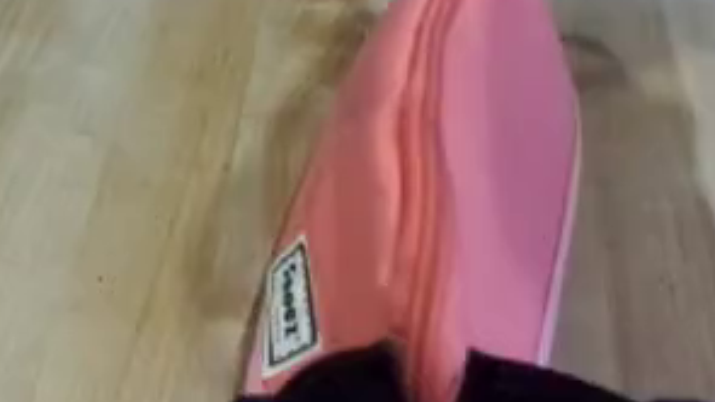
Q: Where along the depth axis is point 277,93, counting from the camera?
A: 14.2 in.
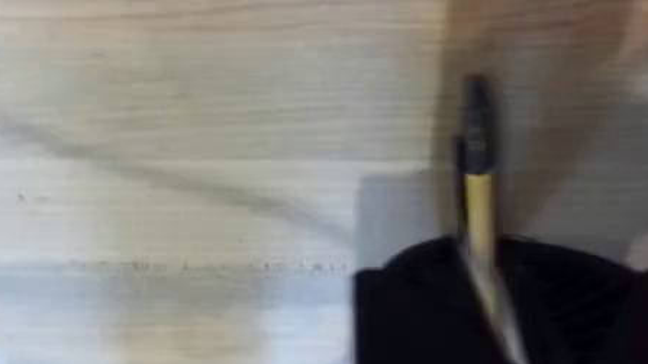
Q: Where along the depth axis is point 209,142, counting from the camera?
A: 7.6 in.
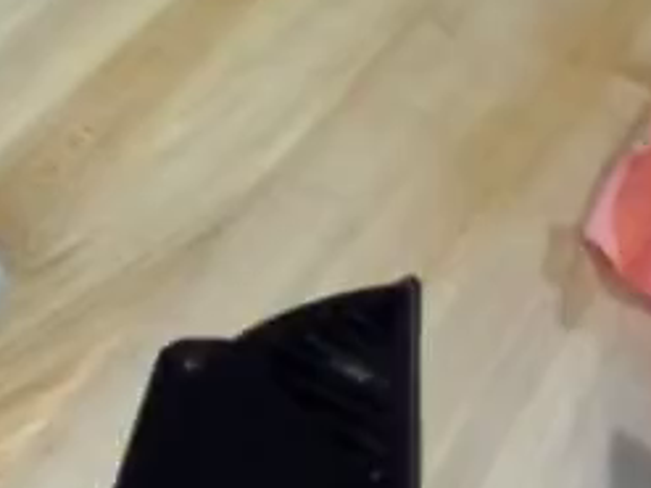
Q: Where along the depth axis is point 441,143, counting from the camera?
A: 16.0 in.
